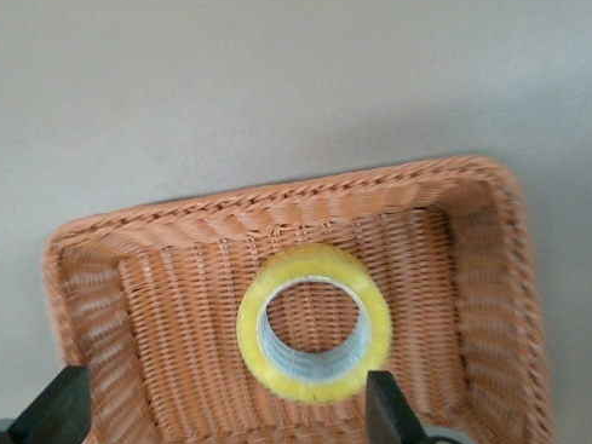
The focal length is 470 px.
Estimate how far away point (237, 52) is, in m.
0.37
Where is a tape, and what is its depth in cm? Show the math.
Position in the image: (315, 380)
Edge pixels: (262, 384), (364, 267)
Apparent size = sqrt((364 - 262)^2 + (384 - 267)^2) = 155 px
Physical size: about 11.4 cm
Depth = focal length * physical size / apparent size = 470 * 11.4 / 155 = 34.6 cm
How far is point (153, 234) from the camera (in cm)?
35.8
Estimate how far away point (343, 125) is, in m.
0.36
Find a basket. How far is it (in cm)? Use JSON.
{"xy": [86, 299], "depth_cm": 36.5}
